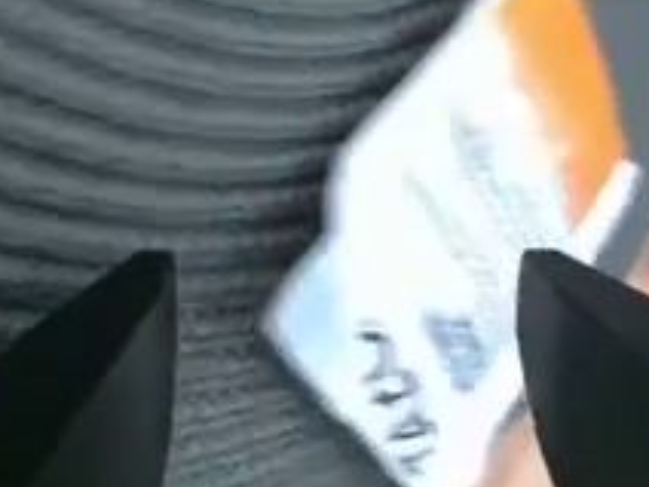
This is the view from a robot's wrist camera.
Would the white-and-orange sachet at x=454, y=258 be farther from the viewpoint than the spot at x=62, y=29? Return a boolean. True
